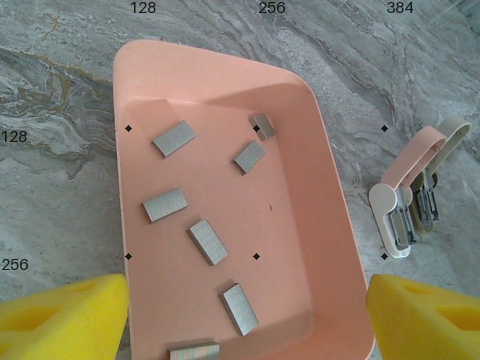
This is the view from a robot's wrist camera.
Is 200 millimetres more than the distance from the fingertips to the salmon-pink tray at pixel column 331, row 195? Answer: Yes
